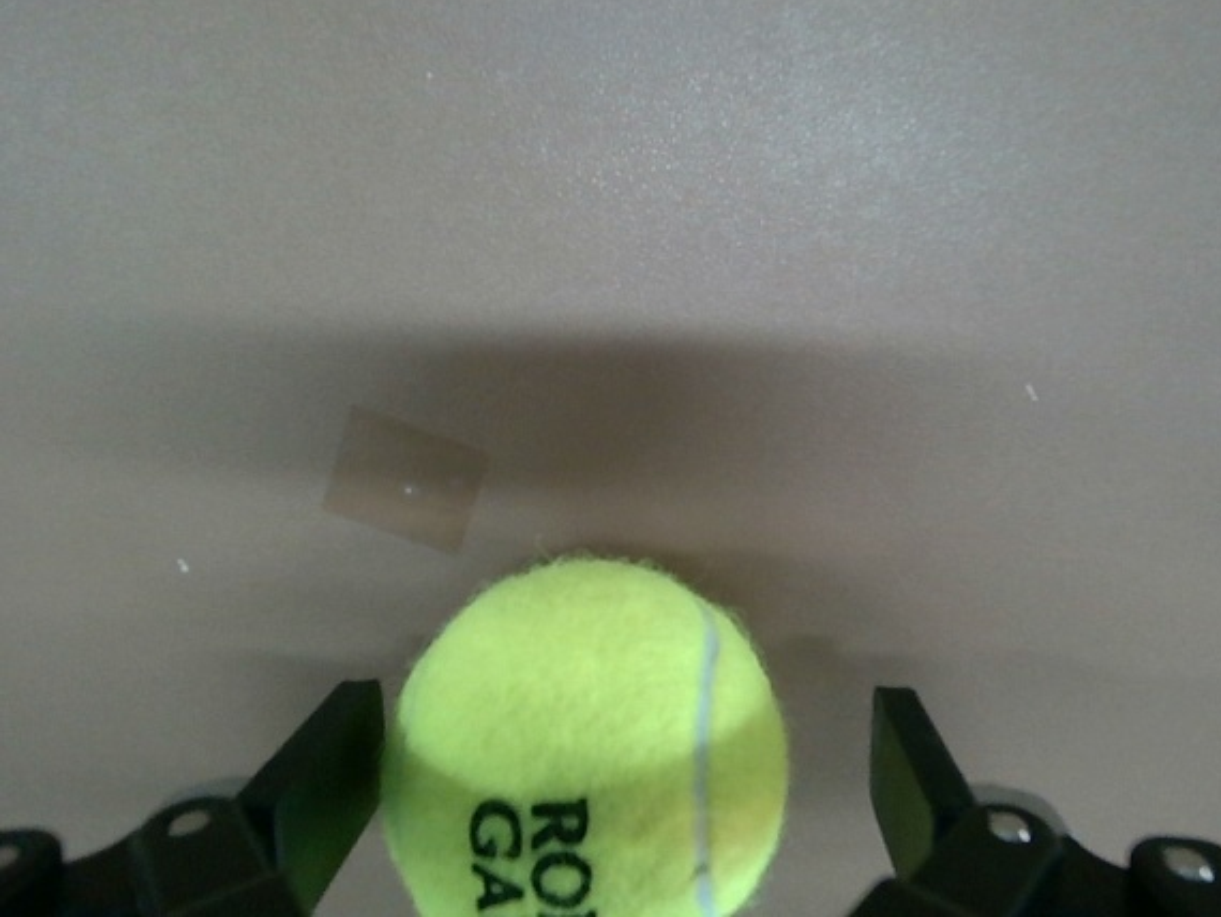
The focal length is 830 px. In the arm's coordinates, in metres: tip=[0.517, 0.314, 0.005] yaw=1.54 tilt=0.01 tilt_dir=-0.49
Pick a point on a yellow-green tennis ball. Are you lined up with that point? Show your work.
Yellow-green tennis ball: at (583, 765)
Spot straight below the gripper: (636, 708)
Offset right in the image ≈ -0.004 m
Offset up in the image ≈ 0.016 m (measured in the arm's xy plane; from this camera angle, the point appears below the landing spot)
Image right, in the arm's axes = (cos(yaw), sin(yaw)) = (cos(1.54), sin(1.54)) = (0.031, 1.000)
Image up, in the arm's axes = (-sin(yaw), cos(yaw)) = (-1.000, 0.031)
Move = offset right × image right + offset up × image up = -0.004 × (0.031, 1.000) + 0.016 × (-1.000, 0.031) = (-0.016, -0.004) m
Goal = tip + move = (0.517, 0.314) + (-0.016, -0.004) = (0.501, 0.310) m
Length of the move = √((-0.016)² + (-0.004)²) = 0.016 m
Lined up (within 0.02 m)? 0.016 < 0.02, so yes
